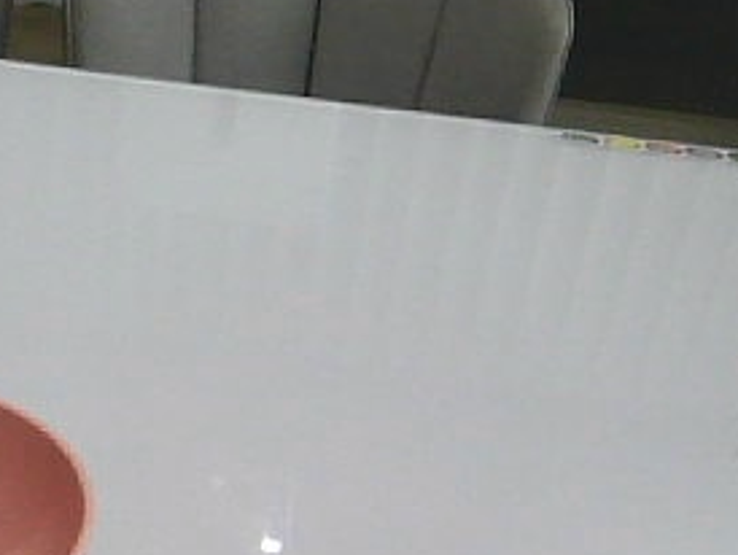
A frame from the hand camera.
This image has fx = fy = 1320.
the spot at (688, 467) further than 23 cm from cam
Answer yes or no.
Yes
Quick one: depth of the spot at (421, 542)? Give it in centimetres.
45.7
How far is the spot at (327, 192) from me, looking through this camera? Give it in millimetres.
752
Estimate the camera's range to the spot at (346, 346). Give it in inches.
22.9
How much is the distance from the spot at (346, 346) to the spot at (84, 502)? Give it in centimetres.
24.1
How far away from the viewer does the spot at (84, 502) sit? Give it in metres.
0.352
